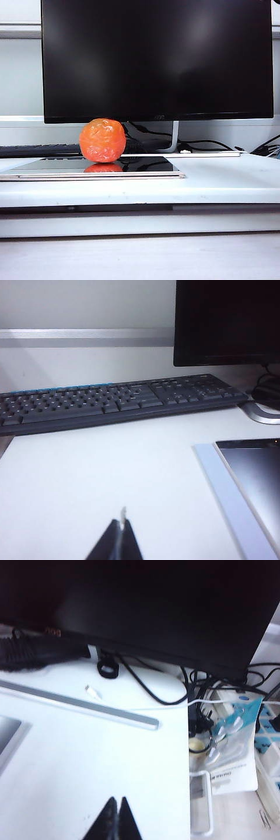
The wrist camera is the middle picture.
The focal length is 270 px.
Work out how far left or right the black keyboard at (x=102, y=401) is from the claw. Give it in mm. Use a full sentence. The left-right offset of the black keyboard at (x=102, y=401) with respect to the end effector is 66 millimeters to the left.
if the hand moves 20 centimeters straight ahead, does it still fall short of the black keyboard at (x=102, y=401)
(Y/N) Y
